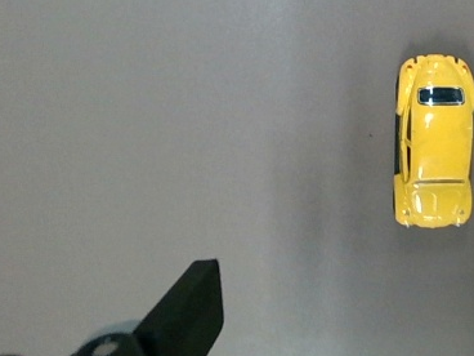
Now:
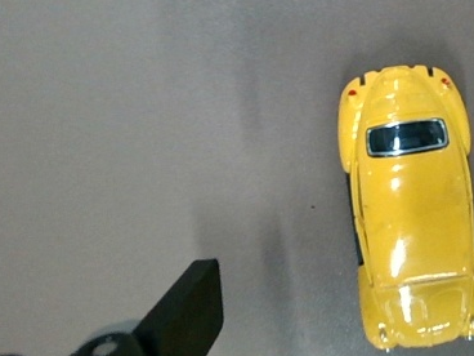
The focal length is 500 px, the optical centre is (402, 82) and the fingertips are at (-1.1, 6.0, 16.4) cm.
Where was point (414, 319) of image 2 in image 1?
[426, 209]
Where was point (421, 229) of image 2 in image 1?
[441, 151]
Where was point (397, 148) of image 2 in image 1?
[434, 101]
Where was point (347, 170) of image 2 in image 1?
[399, 113]
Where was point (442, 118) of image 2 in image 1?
[461, 87]
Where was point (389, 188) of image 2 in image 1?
[425, 125]
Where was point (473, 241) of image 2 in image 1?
[469, 163]
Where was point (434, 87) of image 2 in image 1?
[458, 69]
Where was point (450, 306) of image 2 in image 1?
[449, 202]
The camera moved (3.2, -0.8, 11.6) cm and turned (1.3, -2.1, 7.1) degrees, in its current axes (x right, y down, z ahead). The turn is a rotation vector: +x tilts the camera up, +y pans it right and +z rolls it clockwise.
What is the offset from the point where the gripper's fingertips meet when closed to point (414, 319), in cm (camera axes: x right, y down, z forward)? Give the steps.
Match in image 1: (426, 209)
Lens distortion: small
With the camera's turn undone = (426, 209) rotated by (-1.3, 2.1, -7.1) degrees = (461, 216)
Shift in y = 216 − 319 = -103 px
Pixels from centre = 216 − 82 = 134 px
Depth = (focal length × move down − pixels from centre × move ahead) ÷ shift = (500 × (-0.8) − 134 × 11.6) ÷ (-103) = (-400 − 1554.4) ÷ (-103) = -1954.4 ÷ (-103) = 19.0 cm
Right of the camera = (x − centre x) × depth ÷ focal length = (414 − 402) × 19.0 ÷ 500 = 0.5 cm
Down from the camera = (y − centre y) × depth ÷ focal length = (319 − 82) × 19.0 ÷ 500 = 9.0 cm
Offset = (right, down, depth) − fingertips = (0.5, 9.0, 19.0) − (-1.1, 6.0, 16.4) = (1.6, 3.0, 2.6) cm
If I closed now, would that point be between the fingertips? no
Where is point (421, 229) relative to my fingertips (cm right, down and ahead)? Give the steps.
Match in image 1: (441, 151)
Lens distortion: small
With the camera's turn undone = (441, 151) rotated by (-1.3, 2.1, -7.1) degrees = (469, 156)
Shift in y = 156 − 229 = -73 px
Pixels from centre = 156 − 82 = 74 px
Depth = (focal length × move down − pixels from centre × move ahead) ÷ shift = (500 × (-0.8) − 74 × 11.6) ÷ (-73) = (-400 − 858.4) ÷ (-73) = -1258.4 ÷ (-73) = 17.2 cm
Right of the camera = (x − centre x) × depth ÷ focal length = (421 − 402) × 17.2 ÷ 500 = 0.7 cm
Down from the camera = (y − centre y) × depth ÷ focal length = (229 − 82) × 17.2 ÷ 500 = 5.1 cm
Offset = (right, down, depth) − fingertips = (0.7, 5.1, 17.2) − (-1.1, 6.0, 16.4) = (1.8, -0.9, 0.8) cm
If I closed now, would that point be between the fingertips? maybe
